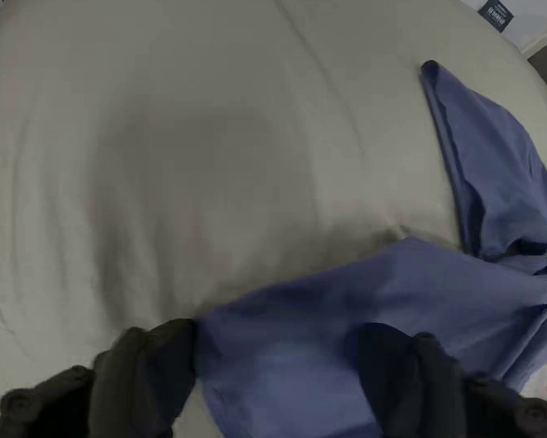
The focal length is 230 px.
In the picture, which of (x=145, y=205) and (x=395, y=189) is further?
(x=395, y=189)

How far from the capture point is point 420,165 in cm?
11.6

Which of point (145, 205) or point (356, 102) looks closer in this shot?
point (145, 205)

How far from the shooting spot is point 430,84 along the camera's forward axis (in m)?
0.130

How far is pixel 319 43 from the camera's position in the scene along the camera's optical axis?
120 millimetres

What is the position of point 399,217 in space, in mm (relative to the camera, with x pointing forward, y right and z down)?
(106, 64, -1)

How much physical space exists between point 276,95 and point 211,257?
0.271 feet

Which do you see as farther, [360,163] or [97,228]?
[360,163]

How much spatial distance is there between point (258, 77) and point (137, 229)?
9.3 cm

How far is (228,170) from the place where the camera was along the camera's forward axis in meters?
0.095

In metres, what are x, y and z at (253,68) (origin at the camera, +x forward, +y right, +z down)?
(0.107, -0.011, -0.080)

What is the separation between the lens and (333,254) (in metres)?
0.097

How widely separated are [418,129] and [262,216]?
0.115 metres

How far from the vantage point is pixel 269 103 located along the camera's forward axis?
10.4cm

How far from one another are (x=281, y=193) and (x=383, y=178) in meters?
0.054

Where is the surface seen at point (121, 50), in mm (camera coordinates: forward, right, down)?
(96, -92, -102)

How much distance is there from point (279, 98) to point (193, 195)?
0.207 feet

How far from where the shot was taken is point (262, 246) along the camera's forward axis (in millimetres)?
92

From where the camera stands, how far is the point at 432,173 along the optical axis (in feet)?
0.385

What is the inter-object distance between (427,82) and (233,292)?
0.634 ft

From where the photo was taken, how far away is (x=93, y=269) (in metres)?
0.079
